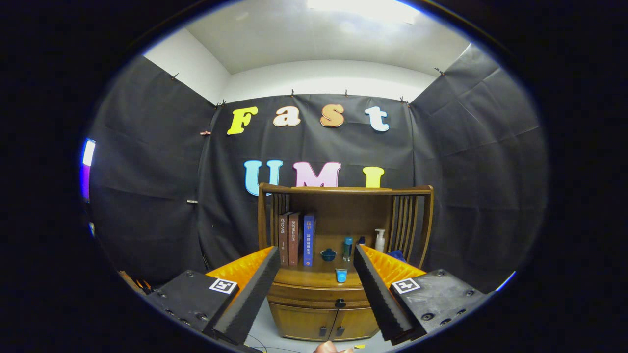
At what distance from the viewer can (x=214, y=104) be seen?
1512 millimetres

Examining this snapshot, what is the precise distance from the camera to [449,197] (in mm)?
788

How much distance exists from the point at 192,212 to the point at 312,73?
2.098 meters

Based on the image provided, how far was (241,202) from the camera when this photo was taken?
3.811 feet

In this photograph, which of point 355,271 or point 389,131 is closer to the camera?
point 355,271

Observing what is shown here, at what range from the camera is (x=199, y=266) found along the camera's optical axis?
89.2cm

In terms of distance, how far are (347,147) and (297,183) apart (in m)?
0.507

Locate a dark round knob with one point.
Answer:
[340,303]

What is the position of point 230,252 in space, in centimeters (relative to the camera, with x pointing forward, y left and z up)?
(110.2, 73.9, -67.6)

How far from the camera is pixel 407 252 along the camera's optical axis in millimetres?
525

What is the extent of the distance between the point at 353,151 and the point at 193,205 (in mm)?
1429

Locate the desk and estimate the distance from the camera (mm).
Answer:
[309,280], 485 mm

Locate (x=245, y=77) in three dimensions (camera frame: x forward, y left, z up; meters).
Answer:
(1.641, 1.030, 1.744)

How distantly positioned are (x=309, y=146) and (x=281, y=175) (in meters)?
0.346

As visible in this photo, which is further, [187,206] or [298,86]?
[298,86]

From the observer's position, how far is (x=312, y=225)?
62.8cm

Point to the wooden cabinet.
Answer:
[319, 314]

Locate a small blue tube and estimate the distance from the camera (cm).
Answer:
(341,276), 48.0 cm

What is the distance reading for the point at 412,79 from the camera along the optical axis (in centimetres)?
137.6

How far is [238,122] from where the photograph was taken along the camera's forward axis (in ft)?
4.363

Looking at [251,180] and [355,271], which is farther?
[251,180]
